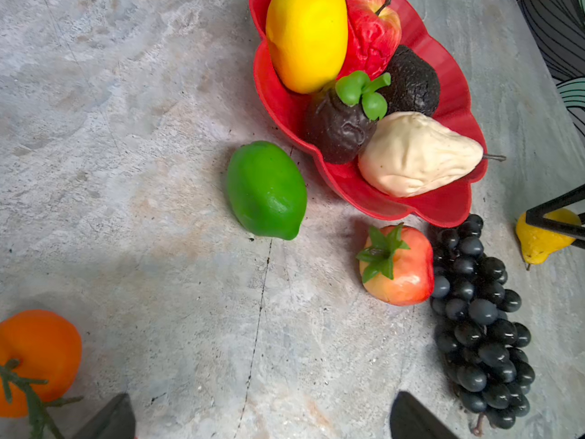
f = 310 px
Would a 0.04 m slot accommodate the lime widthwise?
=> no
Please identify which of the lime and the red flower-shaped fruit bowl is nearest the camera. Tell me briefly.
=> The lime is the nearer one.
